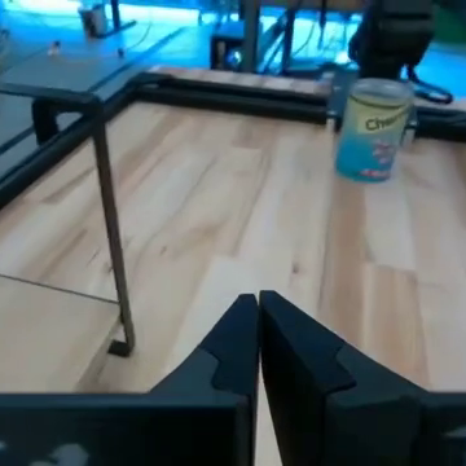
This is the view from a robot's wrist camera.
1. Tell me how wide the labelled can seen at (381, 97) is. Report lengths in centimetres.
Just about 6.3cm.
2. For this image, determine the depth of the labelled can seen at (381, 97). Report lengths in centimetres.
42.9cm or so.
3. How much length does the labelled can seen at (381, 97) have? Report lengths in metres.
Somewhere around 0.110m.
